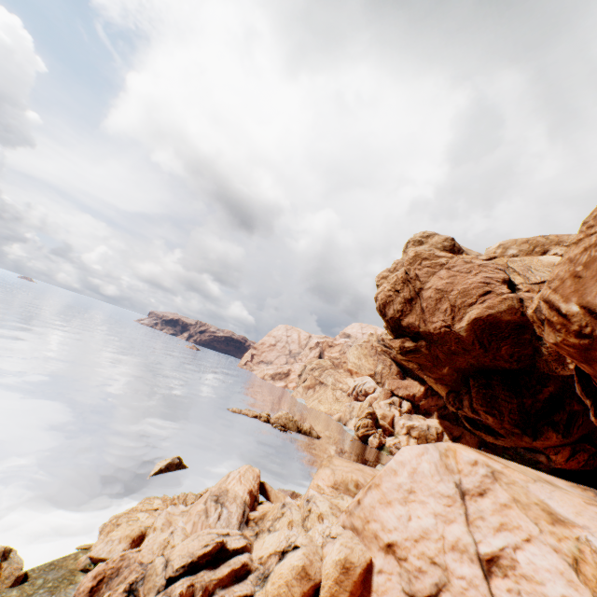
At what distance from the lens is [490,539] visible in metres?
8.88

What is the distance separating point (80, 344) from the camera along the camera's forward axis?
65.4 metres

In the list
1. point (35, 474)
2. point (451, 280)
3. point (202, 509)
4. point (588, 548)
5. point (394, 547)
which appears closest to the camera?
point (588, 548)

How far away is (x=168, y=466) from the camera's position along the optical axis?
977 inches

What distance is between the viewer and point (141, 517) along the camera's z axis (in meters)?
14.6

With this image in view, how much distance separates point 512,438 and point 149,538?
42.6 metres

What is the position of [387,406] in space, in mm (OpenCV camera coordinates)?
(21282, 25739, 71312)

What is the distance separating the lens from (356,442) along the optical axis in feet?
202

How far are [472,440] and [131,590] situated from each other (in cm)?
7172

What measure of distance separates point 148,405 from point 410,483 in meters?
39.0

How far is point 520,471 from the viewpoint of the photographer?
33.0 feet

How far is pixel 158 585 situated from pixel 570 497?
13081 millimetres

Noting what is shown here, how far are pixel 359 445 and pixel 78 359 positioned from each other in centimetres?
5425

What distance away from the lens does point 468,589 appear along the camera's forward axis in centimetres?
854

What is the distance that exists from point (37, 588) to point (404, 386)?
243 ft

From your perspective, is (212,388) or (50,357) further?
(212,388)

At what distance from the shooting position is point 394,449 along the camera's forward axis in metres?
60.3

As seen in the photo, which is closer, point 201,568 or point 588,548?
point 588,548

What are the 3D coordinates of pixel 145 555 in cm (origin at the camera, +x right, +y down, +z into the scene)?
(-606, 1021, 1186)

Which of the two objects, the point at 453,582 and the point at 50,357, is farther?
the point at 50,357

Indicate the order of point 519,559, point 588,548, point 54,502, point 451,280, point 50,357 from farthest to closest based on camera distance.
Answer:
1. point 50,357
2. point 451,280
3. point 54,502
4. point 519,559
5. point 588,548

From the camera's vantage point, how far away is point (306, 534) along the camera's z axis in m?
11.2

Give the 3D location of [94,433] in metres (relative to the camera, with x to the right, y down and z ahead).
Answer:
(-18.51, 12.24, 27.11)
